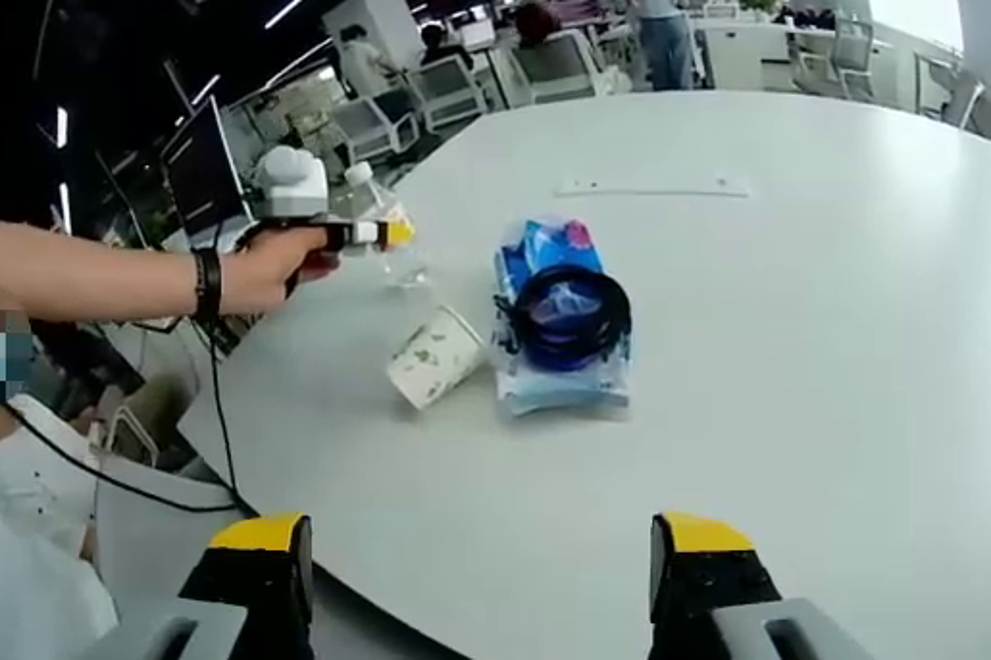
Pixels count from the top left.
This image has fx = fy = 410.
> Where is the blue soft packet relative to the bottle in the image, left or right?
right
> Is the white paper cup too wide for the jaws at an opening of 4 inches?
no
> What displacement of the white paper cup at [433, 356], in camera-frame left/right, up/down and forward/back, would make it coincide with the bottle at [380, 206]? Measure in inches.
left by 3.0 inches, up by 6.8 inches and forward by 4.6 inches
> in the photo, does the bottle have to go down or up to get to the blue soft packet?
down
